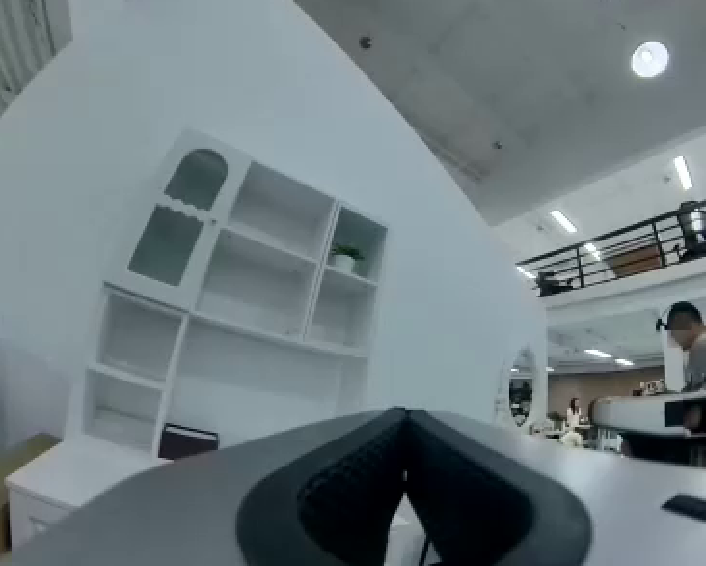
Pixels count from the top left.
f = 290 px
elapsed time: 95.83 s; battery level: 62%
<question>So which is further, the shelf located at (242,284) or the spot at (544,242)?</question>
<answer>the spot at (544,242)</answer>
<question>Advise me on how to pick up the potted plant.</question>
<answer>Grip it gently by its white pot and keep it upright, so the leaves aren't crushed.</answer>
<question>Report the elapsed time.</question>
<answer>The elapsed time is 95.83 s.</answer>
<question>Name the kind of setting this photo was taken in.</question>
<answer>It is a large indoor space with white walls, ceiling lights and a railed upper level.</answer>
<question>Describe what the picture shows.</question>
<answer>A dark gripper points toward a white shelving unit holding a small potted plant against a white wall, with people and a railed upper level in the background on the right.</answer>
